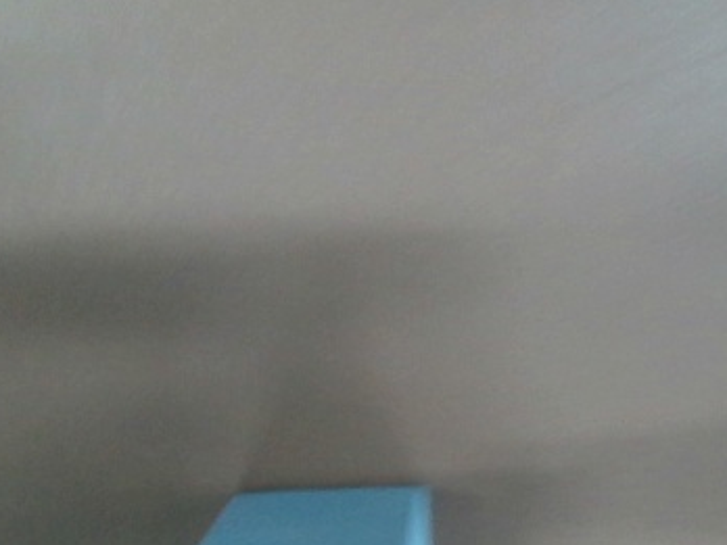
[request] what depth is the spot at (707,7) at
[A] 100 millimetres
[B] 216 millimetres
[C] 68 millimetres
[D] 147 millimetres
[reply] B
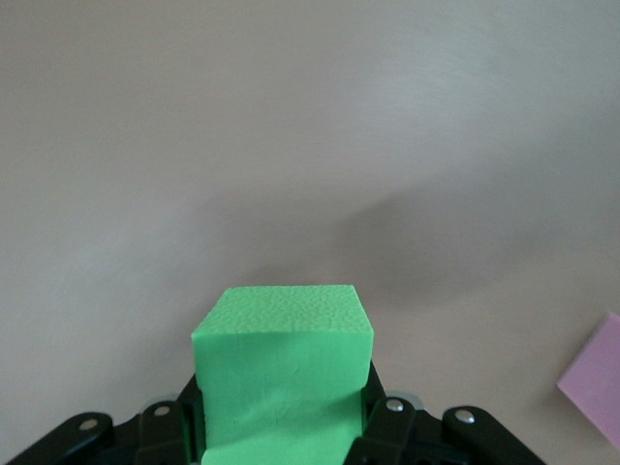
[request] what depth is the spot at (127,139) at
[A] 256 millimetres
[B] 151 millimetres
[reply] A
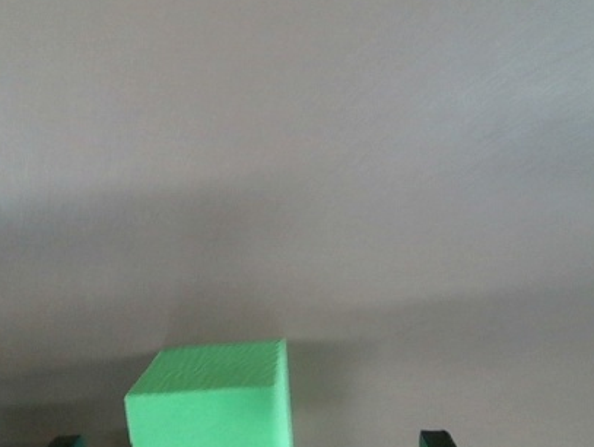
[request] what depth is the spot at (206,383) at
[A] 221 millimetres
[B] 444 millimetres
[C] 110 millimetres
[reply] A
